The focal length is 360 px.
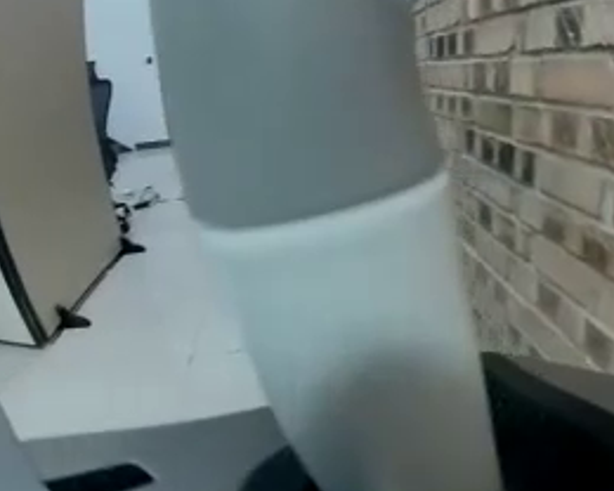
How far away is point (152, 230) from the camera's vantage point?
97.73 inches

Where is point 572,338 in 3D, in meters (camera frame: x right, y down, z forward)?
(0.310, 0.132, 0.356)

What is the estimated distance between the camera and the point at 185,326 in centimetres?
148.5

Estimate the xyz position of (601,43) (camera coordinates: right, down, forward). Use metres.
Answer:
(0.254, -0.186, 0.213)

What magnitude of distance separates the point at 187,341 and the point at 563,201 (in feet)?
4.456

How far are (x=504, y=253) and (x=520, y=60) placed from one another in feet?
0.981

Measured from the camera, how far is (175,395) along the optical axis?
1168 mm

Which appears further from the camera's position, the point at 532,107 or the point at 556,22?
the point at 532,107

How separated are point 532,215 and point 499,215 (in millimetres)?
92

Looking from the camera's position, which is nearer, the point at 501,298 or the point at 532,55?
the point at 532,55

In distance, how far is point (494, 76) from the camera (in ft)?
1.381

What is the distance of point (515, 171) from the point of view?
0.416 metres

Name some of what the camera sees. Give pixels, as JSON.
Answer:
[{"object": "broom handle", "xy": [305, 126]}]

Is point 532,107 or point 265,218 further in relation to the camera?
point 532,107

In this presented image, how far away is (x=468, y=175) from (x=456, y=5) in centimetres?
31.2

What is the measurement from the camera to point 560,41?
10.56 inches

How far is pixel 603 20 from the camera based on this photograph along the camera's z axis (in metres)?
0.201

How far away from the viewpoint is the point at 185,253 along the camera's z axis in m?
2.095
